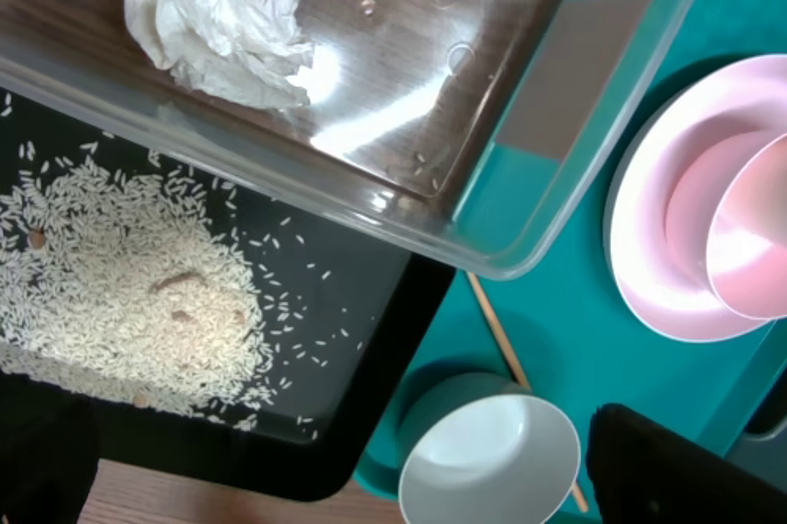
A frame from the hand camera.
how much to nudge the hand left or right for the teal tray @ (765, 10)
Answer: 25.6 cm to the right.
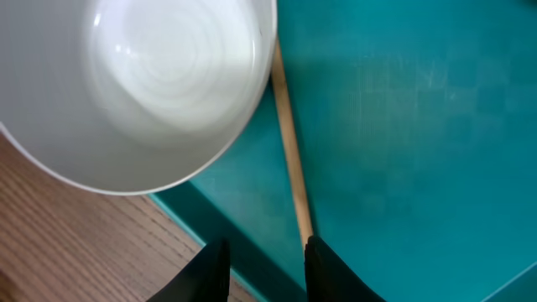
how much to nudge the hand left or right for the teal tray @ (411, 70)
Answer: 6.6 cm to the right.
